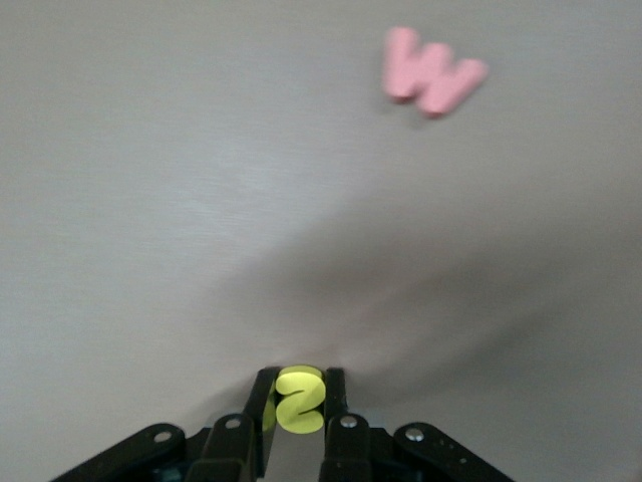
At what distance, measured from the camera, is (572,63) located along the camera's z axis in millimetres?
147

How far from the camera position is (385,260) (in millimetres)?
154

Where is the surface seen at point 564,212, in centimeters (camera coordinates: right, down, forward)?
(9.3, -1.3, 15.0)

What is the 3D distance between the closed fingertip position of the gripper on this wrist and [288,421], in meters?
0.02

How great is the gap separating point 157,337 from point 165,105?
9.4 centimetres

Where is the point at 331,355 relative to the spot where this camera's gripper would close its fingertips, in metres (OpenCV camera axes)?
(0.013, -0.018, -0.007)

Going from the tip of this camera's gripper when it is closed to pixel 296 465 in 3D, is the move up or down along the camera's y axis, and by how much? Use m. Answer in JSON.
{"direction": "down", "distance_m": 0.029}

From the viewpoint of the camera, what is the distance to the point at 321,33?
0.15 metres

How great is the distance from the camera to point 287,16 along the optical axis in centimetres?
15.0

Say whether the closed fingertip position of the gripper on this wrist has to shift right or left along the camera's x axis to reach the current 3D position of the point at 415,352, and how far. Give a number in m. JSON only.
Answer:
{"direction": "right", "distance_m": 0.047}

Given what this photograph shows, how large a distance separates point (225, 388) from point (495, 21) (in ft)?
0.59

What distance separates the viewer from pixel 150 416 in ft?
0.53

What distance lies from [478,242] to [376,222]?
0.04 m

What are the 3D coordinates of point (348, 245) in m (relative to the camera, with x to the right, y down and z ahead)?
(0.010, 0.000, 0.154)

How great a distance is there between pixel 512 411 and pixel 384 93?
136mm

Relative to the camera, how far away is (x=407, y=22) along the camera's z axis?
0.486ft

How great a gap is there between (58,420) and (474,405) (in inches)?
6.82

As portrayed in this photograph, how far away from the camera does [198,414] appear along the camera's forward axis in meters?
0.16

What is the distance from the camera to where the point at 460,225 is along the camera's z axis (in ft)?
0.50

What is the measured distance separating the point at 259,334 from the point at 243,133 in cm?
8.1

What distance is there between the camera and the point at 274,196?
0.506ft

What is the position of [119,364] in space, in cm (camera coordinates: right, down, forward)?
(-8.5, 4.9, 16.0)
